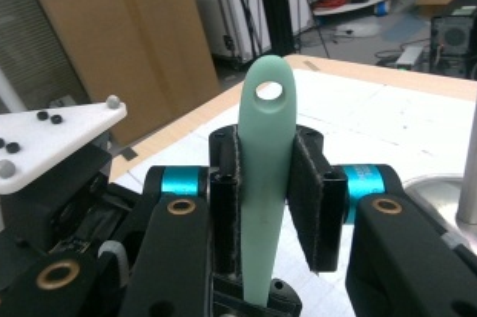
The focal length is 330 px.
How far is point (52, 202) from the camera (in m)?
0.137
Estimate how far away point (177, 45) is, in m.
1.939
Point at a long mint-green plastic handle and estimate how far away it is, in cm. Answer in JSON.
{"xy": [267, 115], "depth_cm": 9.3}
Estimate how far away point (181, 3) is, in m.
1.877
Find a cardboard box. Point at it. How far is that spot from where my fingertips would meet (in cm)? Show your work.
Where the fingertips would meet: pixel (254, 159), depth ≈ 11.2 cm
Cardboard box: pixel (121, 9), depth ≈ 170.5 cm
Ahead = object depth − fingertip depth = 170.5 − 11.2 = 159.3 cm
Right of the fingertips ≈ -55.6 cm
Down from the fingertips ≈ -67.7 cm
Straight-line distance = √(ahead² + right² + down²) = √(159.3² + (-55.6)² + (-67.7)²) = 181.8 cm
